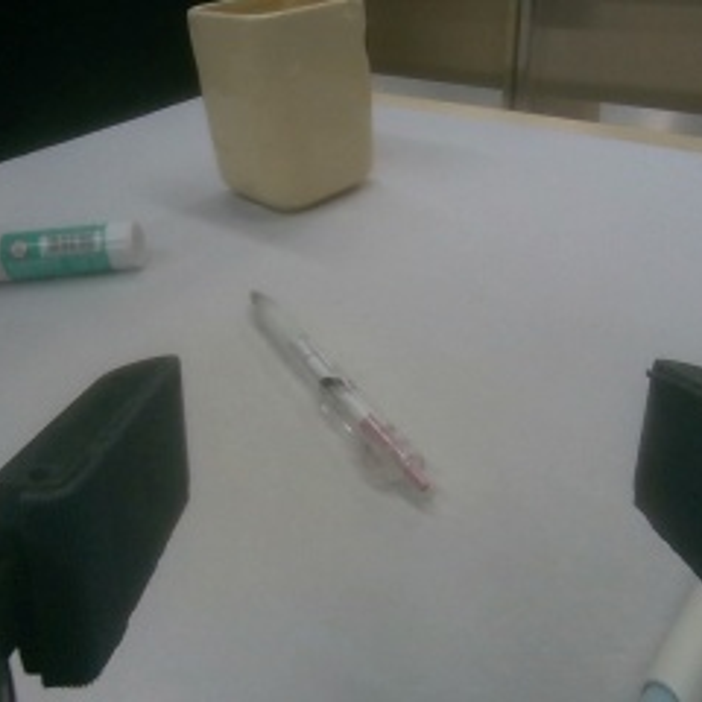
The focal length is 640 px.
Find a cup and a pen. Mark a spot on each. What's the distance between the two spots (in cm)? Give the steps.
Cup: pixel (279, 48), depth ≈ 33.6 cm
Pen: pixel (343, 402), depth ≈ 24.2 cm
Difference across the image ≈ 18.4 cm
Depth difference = 33.6 − 24.2 = 9.4 cm
Distance = √(difference across the image² + depth difference²) = √(18.4² + 9.4²) = 20.7 cm
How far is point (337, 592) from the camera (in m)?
0.179
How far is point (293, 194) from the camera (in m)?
0.384
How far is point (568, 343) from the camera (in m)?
0.264
